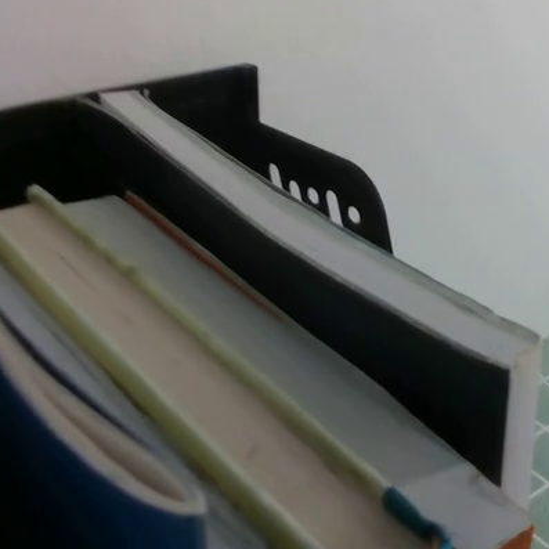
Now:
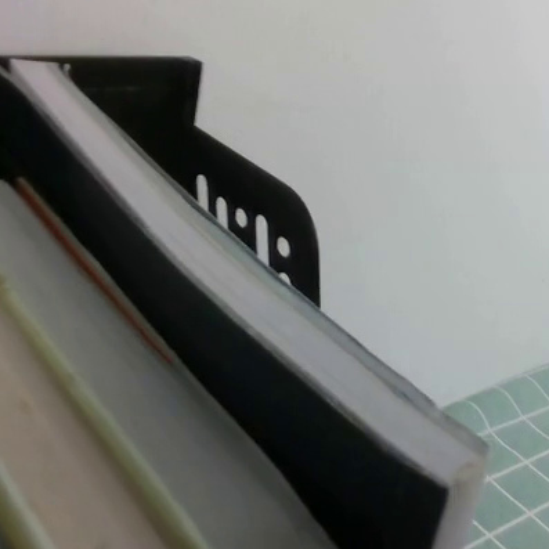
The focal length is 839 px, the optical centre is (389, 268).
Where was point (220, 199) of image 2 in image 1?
[292, 182]
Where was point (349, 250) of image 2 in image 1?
[416, 213]
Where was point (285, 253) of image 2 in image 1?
[356, 220]
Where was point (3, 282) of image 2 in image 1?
[137, 272]
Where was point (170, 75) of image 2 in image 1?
[231, 82]
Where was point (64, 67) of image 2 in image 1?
[144, 92]
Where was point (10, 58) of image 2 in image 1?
[98, 93]
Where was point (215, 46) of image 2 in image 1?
[264, 50]
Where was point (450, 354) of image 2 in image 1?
[528, 296]
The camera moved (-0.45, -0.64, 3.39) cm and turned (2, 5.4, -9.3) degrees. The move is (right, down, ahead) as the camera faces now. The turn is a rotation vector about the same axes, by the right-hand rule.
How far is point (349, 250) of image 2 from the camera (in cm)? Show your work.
Same point in image 1: (416, 213)
Lens distortion: small
With the camera's turn undone = (416, 213) rotated by (-2, -5.4, 9.3) degrees = (343, 241)
Parallax in y = 241 - 250 = -9 px, too small to triangulate
Estimated depth ≈ 44.7 cm
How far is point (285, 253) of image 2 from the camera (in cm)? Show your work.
Same point in image 1: (356, 220)
Lens distortion: small
With the camera's turn undone = (356, 220) rotated by (-2, -5.4, 9.3) degrees = (283, 238)
Parallax in y = 238 - 253 = -15 px
Pixels from centre = 238 - 268 = -30 px
Depth = (focal length · move down - pixels from centre · move ahead) / parallax = (839 · (-0.64) - (-30) · 3.39) / (-15) = (-536.96 - (-101.7)) / (-15) = -435.26 / (-15) = 29.0 cm
